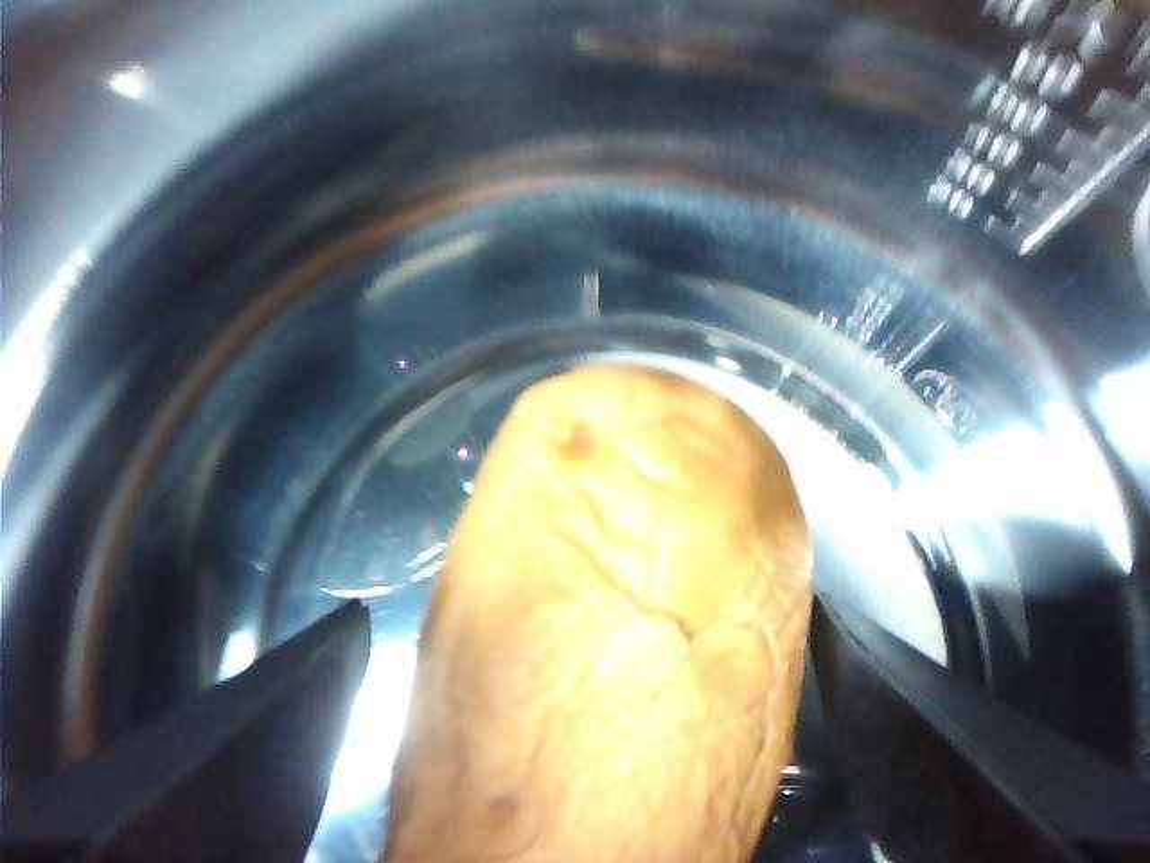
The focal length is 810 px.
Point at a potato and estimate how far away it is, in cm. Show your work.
Pixel: (604, 700)
Opposite edges: (432, 603), (802, 655)
Span in the image = √((802 - 432)² + (655 - 603)²) = 374 px
Real span ≈ 4.5 cm
Distance from the camera = focal length · real span / span in the image = 810 · 4.5 / 374 = 9.7 cm
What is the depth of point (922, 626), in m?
0.156
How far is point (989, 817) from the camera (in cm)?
8.1
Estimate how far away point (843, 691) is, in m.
0.114
